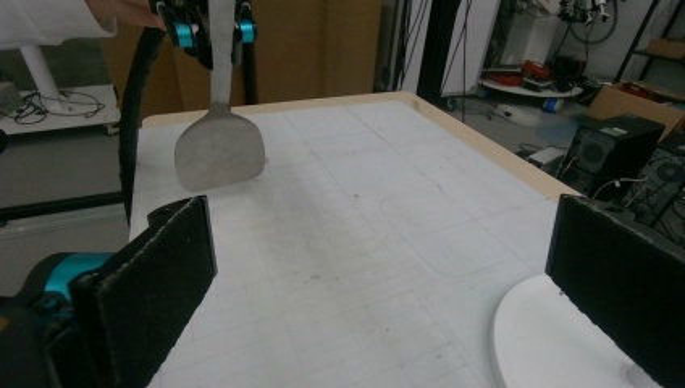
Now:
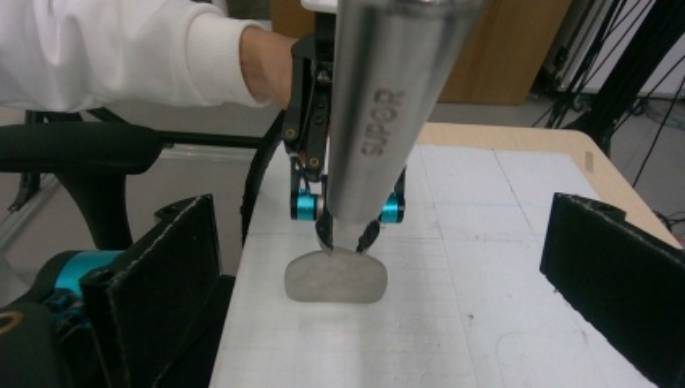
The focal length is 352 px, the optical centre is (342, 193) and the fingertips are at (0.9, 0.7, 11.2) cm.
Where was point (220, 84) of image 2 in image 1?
[60, 9]
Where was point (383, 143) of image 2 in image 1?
out of view
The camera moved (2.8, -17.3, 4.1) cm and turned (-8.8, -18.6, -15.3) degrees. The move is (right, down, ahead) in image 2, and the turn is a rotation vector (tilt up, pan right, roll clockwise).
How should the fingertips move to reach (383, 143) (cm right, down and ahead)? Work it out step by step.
Same point in image 1: out of view, so can't triangulate
Estimated depth ≈ 10.5 cm
Right of the camera = (x - centre x) × depth / focal length = (383 - 342) × 10.5 / 352 = 1.2 cm
Down from the camera = (y - centre y) × depth / focal length = (143 - 193) × 10.5 / 352 = -1.5 cm
Offset = (right, down, depth) - fingertips = (1.2, -1.5, 10.5) - (0.9, 0.7, 11.2) = (0.3, -2.2, -0.7) cm
If I closed now, would that point be between the fingertips? no
